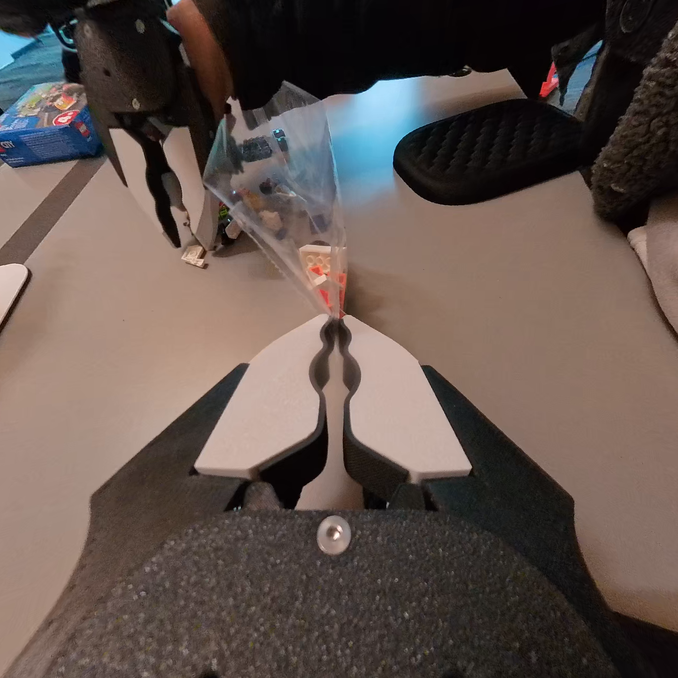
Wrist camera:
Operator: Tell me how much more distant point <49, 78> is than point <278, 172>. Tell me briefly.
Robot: Depth difference is 120 inches.
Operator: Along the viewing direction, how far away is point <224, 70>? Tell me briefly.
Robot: I'd estimate 9 inches.
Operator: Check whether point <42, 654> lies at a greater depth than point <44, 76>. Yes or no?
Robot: No.
